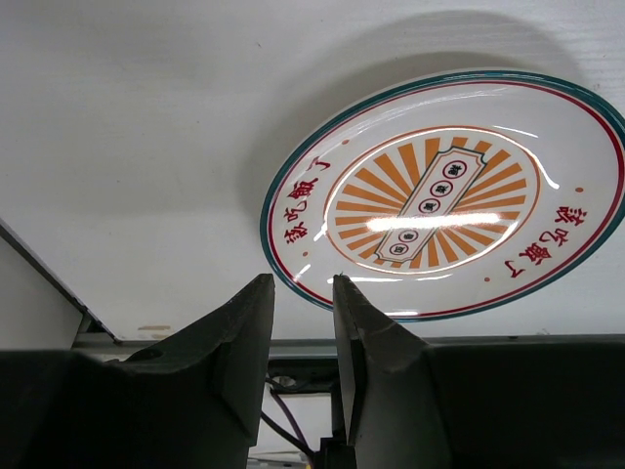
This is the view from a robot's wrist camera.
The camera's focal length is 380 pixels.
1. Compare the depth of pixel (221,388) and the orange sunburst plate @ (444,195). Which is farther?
the orange sunburst plate @ (444,195)
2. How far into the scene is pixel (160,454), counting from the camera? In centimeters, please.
about 5.6 cm
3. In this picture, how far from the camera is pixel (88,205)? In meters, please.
about 0.234 m
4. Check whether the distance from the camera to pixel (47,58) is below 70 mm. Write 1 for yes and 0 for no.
0
